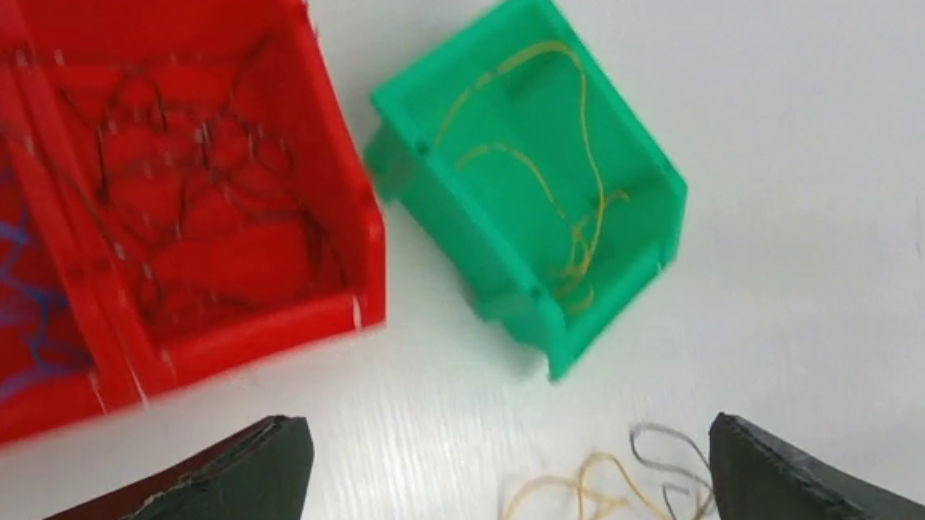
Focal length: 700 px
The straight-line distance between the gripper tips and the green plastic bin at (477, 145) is twelve inches.
